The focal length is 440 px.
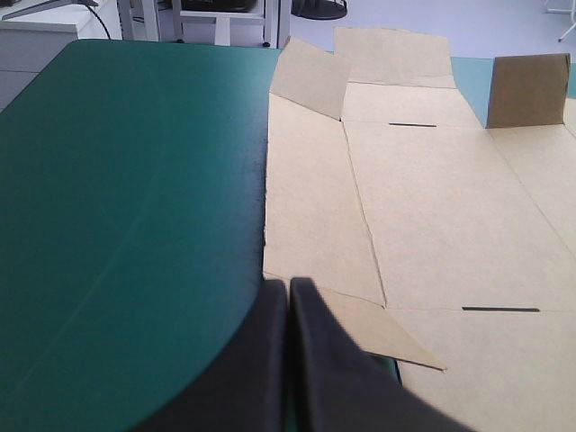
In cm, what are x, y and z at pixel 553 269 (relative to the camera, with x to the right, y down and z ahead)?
(22.6, 6.4, 37.8)

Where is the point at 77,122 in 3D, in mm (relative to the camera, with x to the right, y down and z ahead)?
(-237, -82, 516)

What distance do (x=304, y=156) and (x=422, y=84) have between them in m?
0.276

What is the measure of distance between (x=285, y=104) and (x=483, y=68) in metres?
0.359

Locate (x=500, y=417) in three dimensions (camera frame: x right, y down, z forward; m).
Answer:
(0.132, 0.137, 0.275)

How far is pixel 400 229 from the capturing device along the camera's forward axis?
1.329 feet

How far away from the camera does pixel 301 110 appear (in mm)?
574

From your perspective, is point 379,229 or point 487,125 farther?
point 487,125

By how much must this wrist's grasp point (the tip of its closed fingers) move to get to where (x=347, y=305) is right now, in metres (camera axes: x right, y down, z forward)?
(0.045, 0.050, 0.205)

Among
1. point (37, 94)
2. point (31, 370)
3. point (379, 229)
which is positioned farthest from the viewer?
point (37, 94)

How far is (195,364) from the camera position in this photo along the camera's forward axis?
0.954 ft

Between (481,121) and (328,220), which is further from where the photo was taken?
(481,121)

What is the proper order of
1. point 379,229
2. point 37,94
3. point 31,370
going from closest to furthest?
point 31,370
point 379,229
point 37,94

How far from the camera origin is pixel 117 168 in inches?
17.82

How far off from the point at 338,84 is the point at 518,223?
0.281m

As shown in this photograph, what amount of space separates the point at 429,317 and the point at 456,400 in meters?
0.062

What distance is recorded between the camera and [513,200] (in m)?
0.450

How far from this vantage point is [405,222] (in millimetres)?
413

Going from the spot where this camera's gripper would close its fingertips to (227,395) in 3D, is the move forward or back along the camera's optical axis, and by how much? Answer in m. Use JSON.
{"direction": "back", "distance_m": 0.053}

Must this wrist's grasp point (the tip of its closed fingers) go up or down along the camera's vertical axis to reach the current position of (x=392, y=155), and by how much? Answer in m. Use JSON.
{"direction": "up", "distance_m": 0.075}

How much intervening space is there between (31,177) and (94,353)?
219 mm

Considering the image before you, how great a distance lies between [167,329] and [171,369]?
3.0cm

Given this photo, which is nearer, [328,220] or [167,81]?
[328,220]

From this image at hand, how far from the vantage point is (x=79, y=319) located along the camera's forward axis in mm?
312

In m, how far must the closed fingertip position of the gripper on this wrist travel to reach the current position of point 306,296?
0.018

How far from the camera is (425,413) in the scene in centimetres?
6.1

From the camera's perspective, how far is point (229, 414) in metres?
0.062
